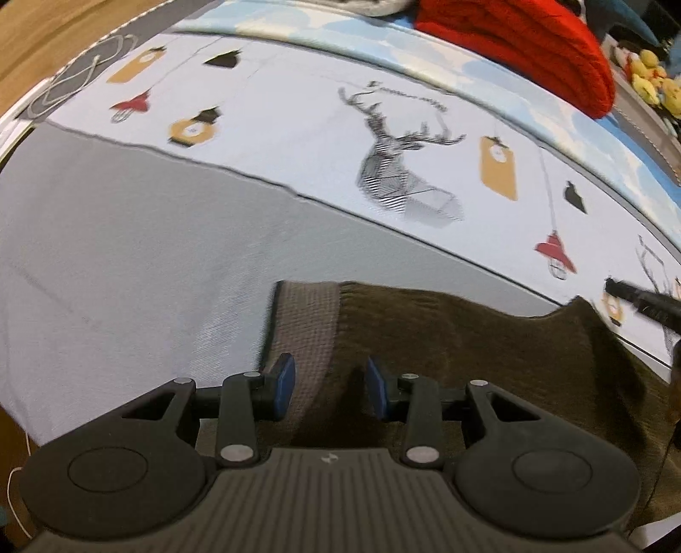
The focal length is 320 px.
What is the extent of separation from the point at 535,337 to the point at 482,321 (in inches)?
2.64

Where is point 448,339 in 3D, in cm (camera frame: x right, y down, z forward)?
(8.6, 4.2, 22.2)

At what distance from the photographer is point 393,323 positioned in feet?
0.685

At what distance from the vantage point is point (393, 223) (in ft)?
0.993

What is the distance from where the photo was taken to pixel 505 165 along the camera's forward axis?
0.380 meters

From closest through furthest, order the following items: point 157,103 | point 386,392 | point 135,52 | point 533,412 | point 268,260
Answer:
point 533,412 → point 386,392 → point 268,260 → point 157,103 → point 135,52

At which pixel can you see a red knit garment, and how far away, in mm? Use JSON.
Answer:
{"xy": [523, 46], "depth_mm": 469}

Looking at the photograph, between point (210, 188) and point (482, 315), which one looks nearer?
point (482, 315)

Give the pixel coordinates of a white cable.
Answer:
(85,72)

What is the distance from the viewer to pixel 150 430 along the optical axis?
60 mm

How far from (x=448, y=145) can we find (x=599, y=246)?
0.295 m

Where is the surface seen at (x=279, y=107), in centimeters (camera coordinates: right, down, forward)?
(-6.7, -22.3, 35.0)

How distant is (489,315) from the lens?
9.61 inches

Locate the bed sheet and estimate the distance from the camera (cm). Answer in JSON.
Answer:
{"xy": [127, 255], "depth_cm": 24.5}

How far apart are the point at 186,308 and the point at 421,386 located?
0.206 metres

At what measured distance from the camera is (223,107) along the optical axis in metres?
0.338

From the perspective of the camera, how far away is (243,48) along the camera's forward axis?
16.25 inches

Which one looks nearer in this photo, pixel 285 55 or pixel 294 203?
pixel 294 203

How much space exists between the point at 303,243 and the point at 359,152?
0.140 m

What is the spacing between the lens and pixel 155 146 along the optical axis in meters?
0.298
